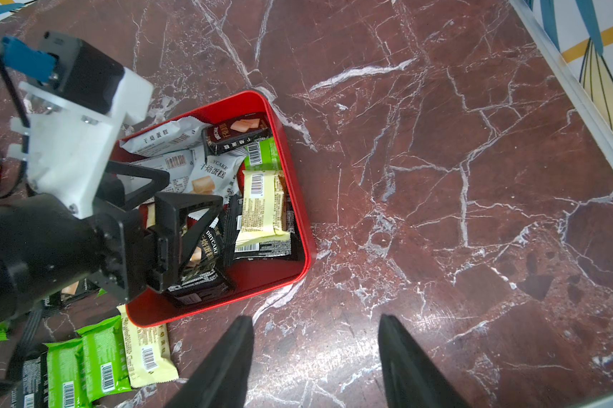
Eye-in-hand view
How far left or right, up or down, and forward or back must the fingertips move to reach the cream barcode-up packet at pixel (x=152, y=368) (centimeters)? Left: 18.3 cm / down: 20.1 cm / forward: 9.4 cm.
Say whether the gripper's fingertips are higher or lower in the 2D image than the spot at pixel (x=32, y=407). Higher.
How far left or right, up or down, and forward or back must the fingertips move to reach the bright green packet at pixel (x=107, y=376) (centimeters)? Left: 23.7 cm / down: 21.1 cm / forward: 9.2 cm.
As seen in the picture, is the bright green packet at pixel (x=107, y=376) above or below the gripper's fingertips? Below.
